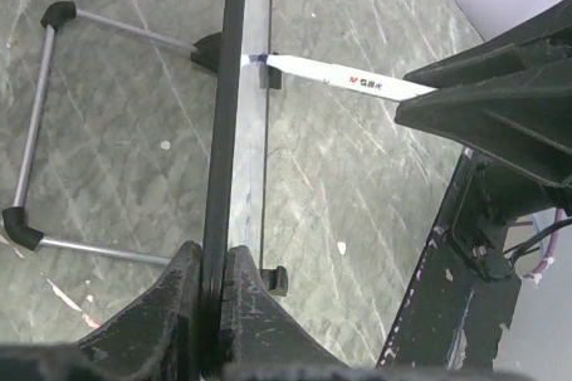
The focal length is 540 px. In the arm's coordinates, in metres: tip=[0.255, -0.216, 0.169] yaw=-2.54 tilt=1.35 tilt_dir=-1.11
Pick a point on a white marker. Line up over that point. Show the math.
White marker: at (357, 81)
Spot straight below the gripper: (47, 334)
Offset right in the image ≈ 0.079 m
Offset up in the image ≈ 0.099 m
Image right, in the arm's axes = (cos(yaw), sin(yaw)) = (cos(-2.54), sin(-2.54)) = (-0.824, -0.566)
Image up, in the arm's axes = (-sin(yaw), cos(yaw)) = (0.566, -0.824)
Move = offset right × image right + offset up × image up = 0.079 × (-0.824, -0.566) + 0.099 × (0.566, -0.824) = (-0.009, -0.126) m
Target = tip + move = (0.255, -0.216) + (-0.009, -0.126) = (0.246, -0.342) m
Distance to move = √((-0.009)² + (-0.126)²) = 0.126 m
Lined up already (within 0.02 m)? 0.126 ≥ 0.02, so no
